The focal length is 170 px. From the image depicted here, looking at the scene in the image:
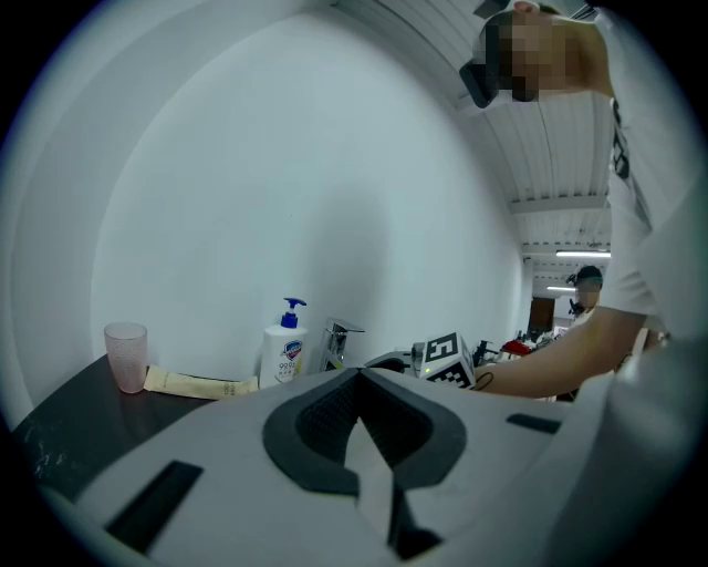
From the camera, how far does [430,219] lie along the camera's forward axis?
63.3 centimetres

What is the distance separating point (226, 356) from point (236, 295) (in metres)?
0.135

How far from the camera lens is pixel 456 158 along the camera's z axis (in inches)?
31.56

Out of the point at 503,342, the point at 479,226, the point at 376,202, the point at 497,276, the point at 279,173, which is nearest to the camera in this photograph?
the point at 279,173

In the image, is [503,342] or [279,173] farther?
[503,342]

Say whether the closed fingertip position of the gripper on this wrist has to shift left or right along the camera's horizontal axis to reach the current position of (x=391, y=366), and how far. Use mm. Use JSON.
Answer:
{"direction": "right", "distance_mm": 60}

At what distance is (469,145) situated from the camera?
0.975 meters

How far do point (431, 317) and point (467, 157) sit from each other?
1.200 meters

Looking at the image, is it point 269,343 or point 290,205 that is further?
point 290,205

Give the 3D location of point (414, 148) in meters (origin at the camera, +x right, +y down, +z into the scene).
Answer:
(0.251, -0.572, 0.577)

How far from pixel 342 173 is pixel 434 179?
491 millimetres

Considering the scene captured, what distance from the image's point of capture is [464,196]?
2.724ft

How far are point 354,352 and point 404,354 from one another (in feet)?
0.651

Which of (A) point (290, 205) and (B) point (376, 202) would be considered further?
(B) point (376, 202)

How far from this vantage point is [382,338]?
51.7 centimetres

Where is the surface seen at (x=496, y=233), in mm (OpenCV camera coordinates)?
(1308, -466, 1249)

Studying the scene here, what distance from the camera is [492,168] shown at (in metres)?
1.374

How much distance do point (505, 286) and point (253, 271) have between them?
2221mm

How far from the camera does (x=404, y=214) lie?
0.543 metres

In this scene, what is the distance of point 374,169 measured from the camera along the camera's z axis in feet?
1.536

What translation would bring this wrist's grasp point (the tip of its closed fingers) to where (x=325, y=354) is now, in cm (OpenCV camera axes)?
(-6.9, 9.6, 21.9)

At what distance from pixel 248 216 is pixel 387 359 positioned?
0.404 m

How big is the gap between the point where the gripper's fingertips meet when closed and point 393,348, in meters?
0.487

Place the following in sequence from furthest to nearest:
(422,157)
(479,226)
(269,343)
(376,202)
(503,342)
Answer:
(503,342)
(479,226)
(422,157)
(376,202)
(269,343)

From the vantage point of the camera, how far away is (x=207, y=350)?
0.264m

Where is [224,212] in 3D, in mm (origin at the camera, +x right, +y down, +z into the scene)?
(-267, -145, 273)

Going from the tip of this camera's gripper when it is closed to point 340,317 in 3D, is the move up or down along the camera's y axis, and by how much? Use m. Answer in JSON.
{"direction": "down", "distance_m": 0.037}
